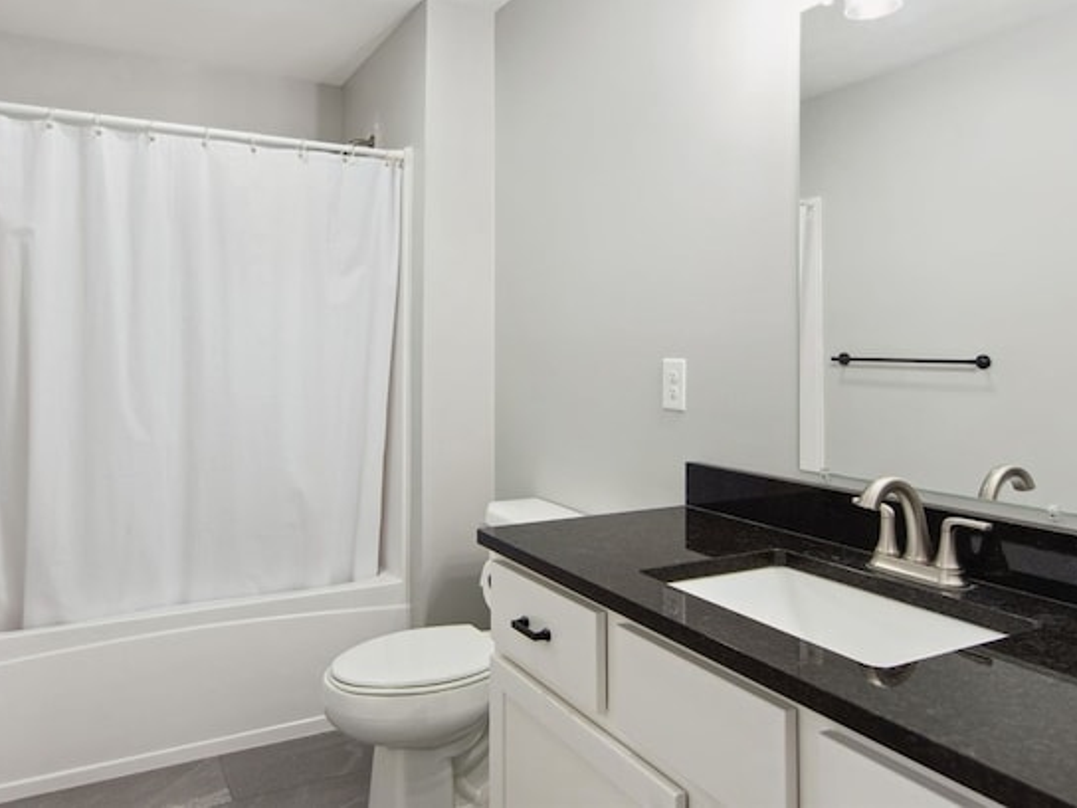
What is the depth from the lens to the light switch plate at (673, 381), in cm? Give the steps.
Edge pixels: (674, 357), (674, 411)
True span parallel to the image plane ≈ 13.1 cm
Span in pixels = 411 - 357 = 54 px
Focal length ≈ 730 px
Distance from the camera = focal length × true span / span in pixels = 730 × 13.1 / 54 = 177.1 cm
